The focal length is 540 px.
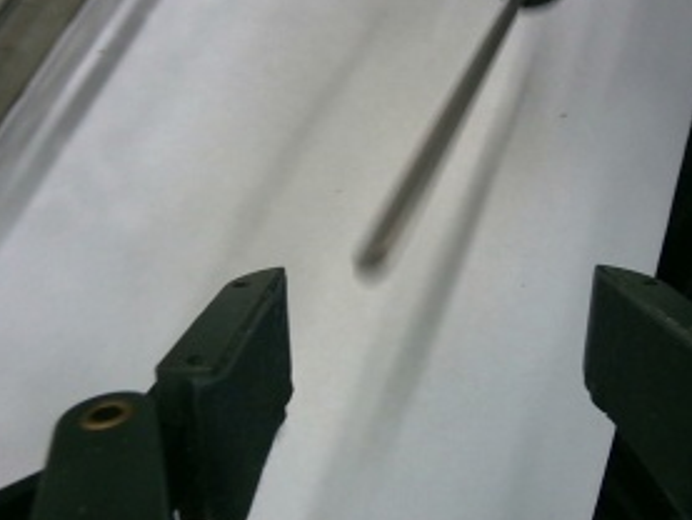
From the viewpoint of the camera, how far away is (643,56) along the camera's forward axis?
0.254 metres

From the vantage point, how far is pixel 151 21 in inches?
9.13

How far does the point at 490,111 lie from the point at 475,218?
52 millimetres

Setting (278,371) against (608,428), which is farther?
(608,428)

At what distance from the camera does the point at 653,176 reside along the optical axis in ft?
0.775

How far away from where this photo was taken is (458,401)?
0.664ft

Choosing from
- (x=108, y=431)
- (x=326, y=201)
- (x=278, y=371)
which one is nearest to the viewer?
(x=108, y=431)

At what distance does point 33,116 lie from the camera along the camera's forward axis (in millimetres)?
217

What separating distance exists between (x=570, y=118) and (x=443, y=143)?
6.5 centimetres

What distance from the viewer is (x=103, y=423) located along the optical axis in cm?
6.6

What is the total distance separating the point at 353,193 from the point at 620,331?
0.473 ft

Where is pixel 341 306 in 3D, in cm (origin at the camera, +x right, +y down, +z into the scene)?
(-0.1, 1.8, 20.8)

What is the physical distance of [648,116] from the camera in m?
0.245

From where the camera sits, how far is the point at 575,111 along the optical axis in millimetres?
241

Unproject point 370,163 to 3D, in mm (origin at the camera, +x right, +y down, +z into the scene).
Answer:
(11, -40, 225)

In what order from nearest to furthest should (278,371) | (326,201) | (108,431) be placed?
(108,431) < (278,371) < (326,201)

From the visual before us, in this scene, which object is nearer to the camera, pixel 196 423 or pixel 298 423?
pixel 196 423

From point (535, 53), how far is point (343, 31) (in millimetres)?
90

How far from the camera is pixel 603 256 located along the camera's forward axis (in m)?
0.223

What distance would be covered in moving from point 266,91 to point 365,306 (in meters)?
0.098

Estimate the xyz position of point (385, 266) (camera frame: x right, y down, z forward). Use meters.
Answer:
(0.016, 0.003, 0.214)

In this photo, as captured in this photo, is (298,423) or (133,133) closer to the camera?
(298,423)

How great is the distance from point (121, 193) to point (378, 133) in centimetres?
10.3
